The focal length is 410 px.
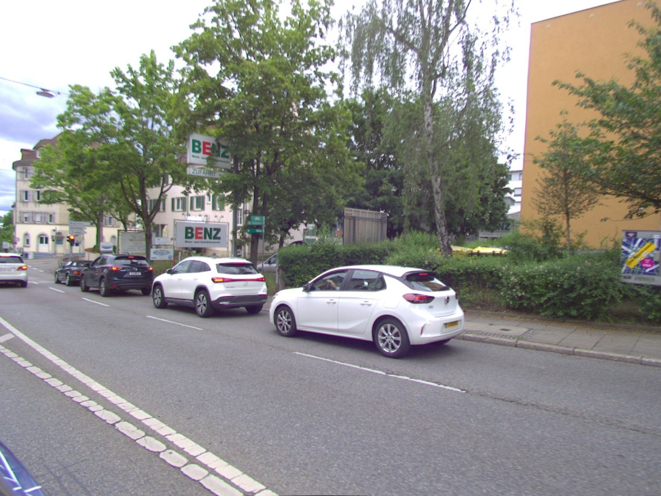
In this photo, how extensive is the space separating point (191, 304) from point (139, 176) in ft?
55.3

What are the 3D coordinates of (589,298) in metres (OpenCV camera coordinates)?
(5.32, 1.01, 8.54)

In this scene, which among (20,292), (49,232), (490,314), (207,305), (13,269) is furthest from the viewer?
(49,232)

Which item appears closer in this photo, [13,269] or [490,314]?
[490,314]

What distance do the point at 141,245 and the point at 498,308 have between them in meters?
26.8

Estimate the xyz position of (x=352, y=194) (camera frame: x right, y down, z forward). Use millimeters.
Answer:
(1280, -3088, 24294)

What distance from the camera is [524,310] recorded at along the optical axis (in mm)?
9521

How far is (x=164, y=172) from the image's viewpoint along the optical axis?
83.6 feet

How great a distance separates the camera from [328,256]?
16.6m

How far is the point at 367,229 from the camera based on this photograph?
861 inches

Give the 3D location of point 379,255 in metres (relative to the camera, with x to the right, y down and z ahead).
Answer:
(2.26, 0.34, 19.31)

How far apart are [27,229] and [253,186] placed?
2266 inches

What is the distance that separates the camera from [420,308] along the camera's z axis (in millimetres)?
6328

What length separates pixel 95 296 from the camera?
1609 cm

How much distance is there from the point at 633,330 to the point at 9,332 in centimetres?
1199

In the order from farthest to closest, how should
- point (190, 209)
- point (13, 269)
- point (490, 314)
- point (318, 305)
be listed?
point (190, 209) → point (13, 269) → point (490, 314) → point (318, 305)

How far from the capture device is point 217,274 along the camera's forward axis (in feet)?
35.1

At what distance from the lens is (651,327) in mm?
7865

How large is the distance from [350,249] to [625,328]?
11.0m

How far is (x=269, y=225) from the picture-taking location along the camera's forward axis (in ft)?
60.9

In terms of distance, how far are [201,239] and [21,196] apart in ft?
146

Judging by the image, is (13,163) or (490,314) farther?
(13,163)

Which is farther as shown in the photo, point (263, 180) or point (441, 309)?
point (263, 180)
